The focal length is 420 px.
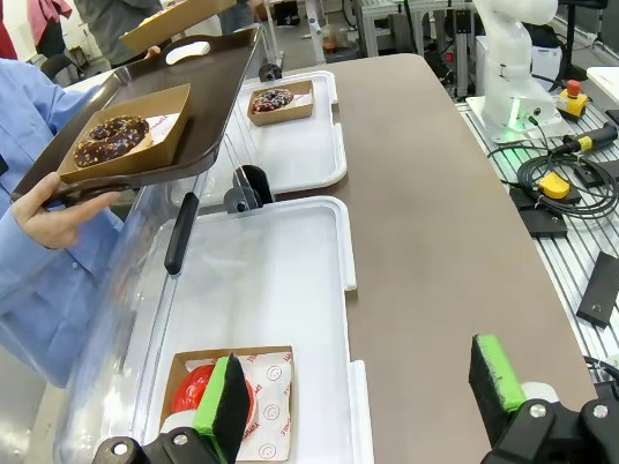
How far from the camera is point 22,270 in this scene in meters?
0.383

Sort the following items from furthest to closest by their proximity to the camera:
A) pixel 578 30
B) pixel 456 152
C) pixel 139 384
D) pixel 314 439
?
pixel 578 30 → pixel 456 152 → pixel 139 384 → pixel 314 439

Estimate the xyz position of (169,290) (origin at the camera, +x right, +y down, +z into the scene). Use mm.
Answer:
(-201, 83, 572)

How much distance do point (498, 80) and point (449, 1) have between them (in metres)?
1.471

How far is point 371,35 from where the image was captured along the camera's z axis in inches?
82.40

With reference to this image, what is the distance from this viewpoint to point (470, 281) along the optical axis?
49.6cm

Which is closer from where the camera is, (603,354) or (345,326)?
(345,326)

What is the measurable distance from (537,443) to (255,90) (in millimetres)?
969

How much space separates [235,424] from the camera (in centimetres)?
13.3

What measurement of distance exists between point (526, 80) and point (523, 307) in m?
0.652

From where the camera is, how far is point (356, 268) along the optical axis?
54.7 centimetres

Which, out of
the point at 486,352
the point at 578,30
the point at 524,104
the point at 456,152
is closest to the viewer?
the point at 486,352

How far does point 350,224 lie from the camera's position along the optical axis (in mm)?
609

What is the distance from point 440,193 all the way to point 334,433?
395 millimetres

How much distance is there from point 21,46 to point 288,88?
4.468 metres

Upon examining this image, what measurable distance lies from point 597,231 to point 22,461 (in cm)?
206.9

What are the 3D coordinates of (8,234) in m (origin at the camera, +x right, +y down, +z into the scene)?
(-0.318, 0.003, 0.362)

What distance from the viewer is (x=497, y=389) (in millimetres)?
112

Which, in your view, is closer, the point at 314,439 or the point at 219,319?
the point at 314,439

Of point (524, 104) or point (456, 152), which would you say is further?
point (524, 104)

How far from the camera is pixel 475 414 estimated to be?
37.5 cm

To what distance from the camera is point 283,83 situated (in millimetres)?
953

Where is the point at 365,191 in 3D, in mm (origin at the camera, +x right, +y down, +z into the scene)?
(89, -65, 658)
